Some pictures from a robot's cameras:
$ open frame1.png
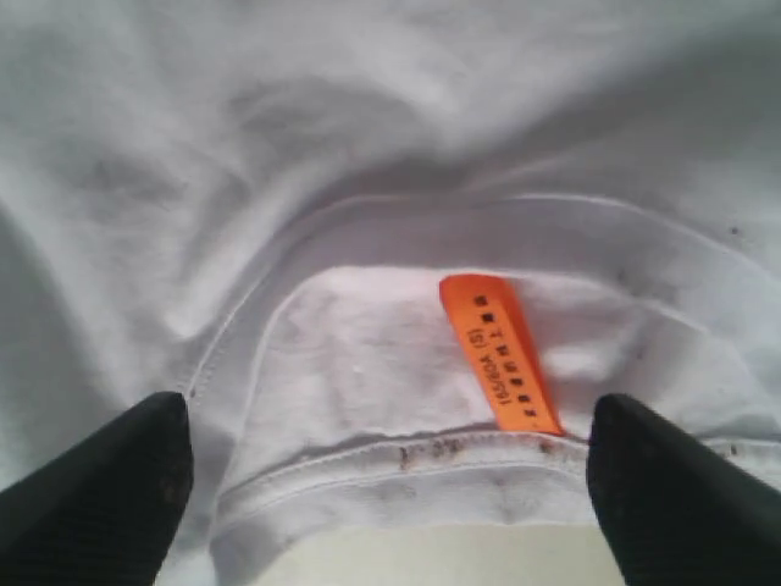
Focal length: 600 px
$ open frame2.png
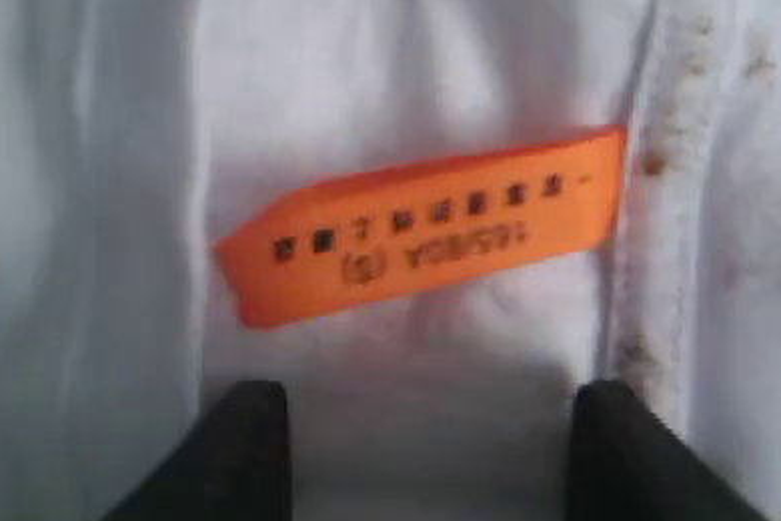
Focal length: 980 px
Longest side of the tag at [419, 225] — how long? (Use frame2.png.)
50mm

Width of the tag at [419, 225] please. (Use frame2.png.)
15mm

